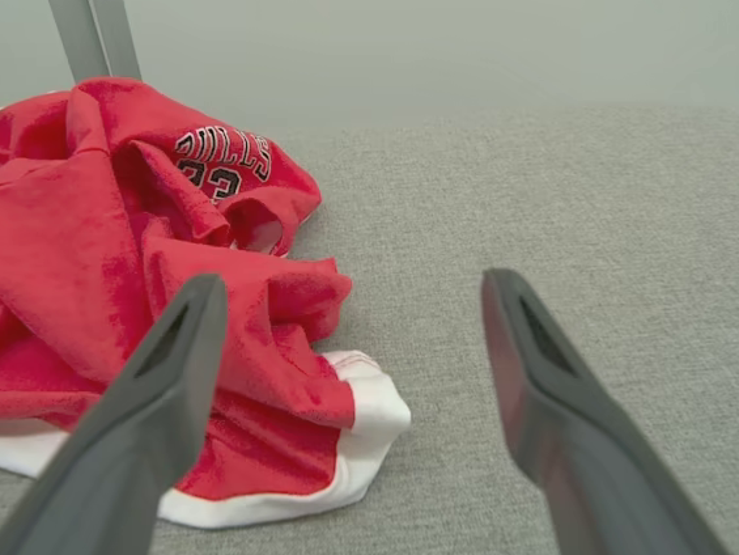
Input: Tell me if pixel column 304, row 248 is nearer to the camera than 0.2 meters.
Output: Nope.
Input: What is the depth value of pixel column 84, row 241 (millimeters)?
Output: 232 millimeters.
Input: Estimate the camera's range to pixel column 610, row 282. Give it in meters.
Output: 0.293 meters.
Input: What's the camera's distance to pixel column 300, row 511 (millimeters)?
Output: 201 millimeters.
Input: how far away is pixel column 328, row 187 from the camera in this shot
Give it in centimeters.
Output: 36.0 centimeters.
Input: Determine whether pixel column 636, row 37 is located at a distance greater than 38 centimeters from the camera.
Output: Yep.
